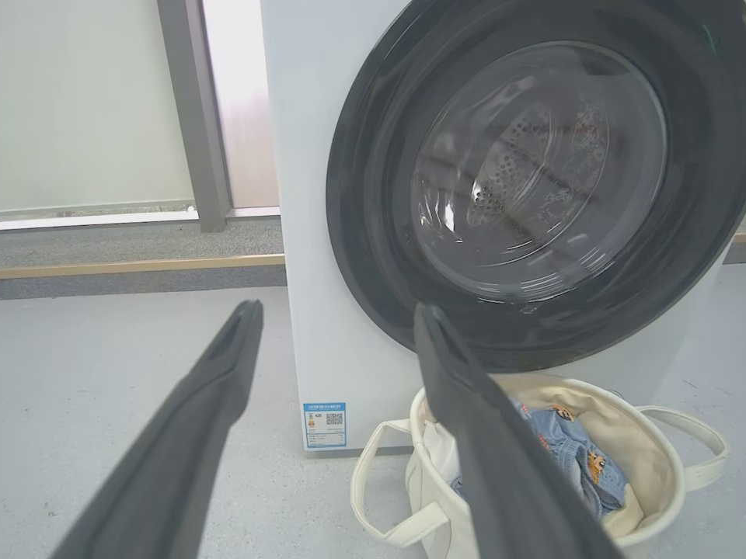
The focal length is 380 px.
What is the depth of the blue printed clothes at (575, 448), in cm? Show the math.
Actual span ≈ 14.4 cm
Endpoints: (545, 408), (619, 508)
Span in the image = sqrt((619 - 545)^2 + (508 - 408)^2) = 124 px
Distance from the camera = focal length * actual span / span in the image = 380 * 14.4 / 124 = 44.1 cm
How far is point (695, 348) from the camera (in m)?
0.927
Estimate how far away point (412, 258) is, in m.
0.501
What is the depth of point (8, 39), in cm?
113.8
